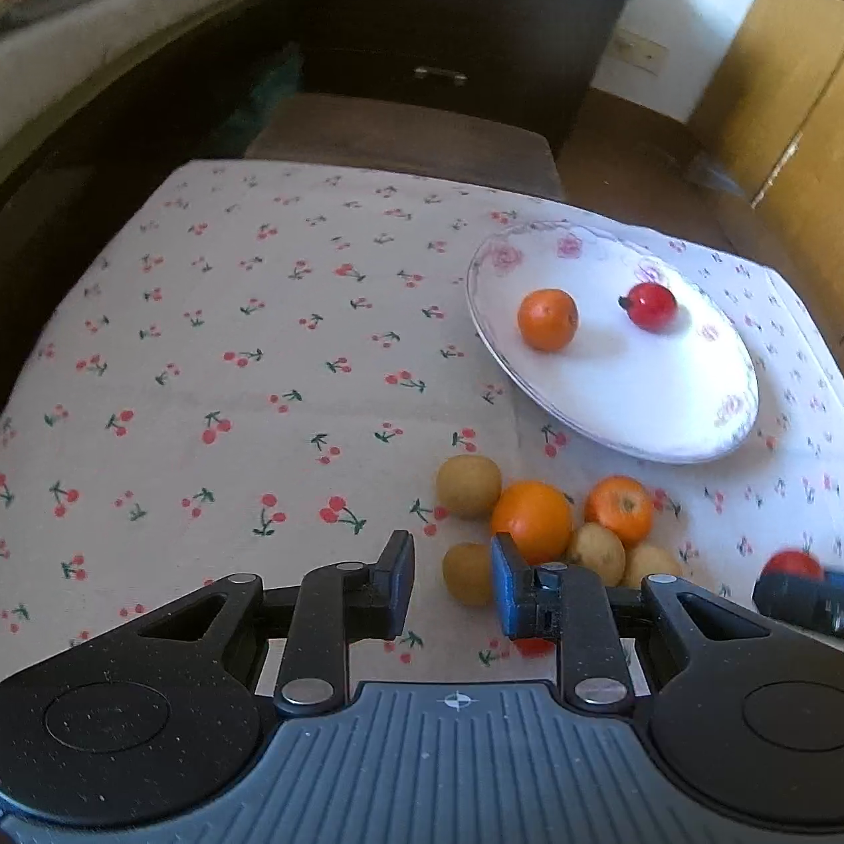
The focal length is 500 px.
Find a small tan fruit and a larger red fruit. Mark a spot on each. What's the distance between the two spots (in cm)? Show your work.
Small tan fruit: at (467, 482), depth ~ 20.2 cm
Larger red fruit: at (648, 305), depth ~ 29.2 cm
Difference in the image plane ~ 15.4 cm
Depth difference = 29.2 - 20.2 = 9.0 cm
Distance = sqrt(difference in the image plane**2 + depth difference**2) = sqrt(15.4**2 + 9.0**2) = 17.8 cm
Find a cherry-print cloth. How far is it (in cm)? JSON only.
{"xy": [257, 380], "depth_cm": 22.4}
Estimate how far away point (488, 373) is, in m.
0.26
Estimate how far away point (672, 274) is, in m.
0.32
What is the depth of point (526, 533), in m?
0.19
